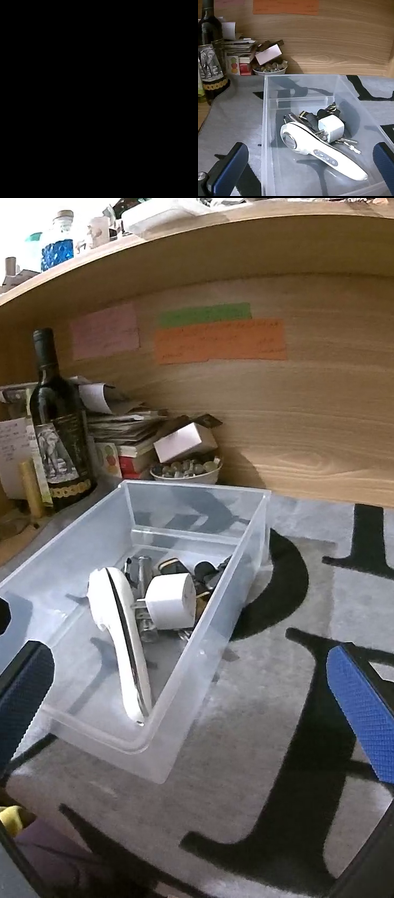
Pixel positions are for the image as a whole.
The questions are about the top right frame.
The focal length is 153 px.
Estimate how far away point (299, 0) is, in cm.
40.1
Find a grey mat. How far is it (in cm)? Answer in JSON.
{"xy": [231, 129], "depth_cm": 26.4}
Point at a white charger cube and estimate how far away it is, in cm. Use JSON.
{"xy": [330, 126], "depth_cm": 23.6}
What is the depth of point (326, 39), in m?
0.485
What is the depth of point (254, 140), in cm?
25.0
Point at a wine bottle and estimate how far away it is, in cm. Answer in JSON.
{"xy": [207, 39], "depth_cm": 25.0}
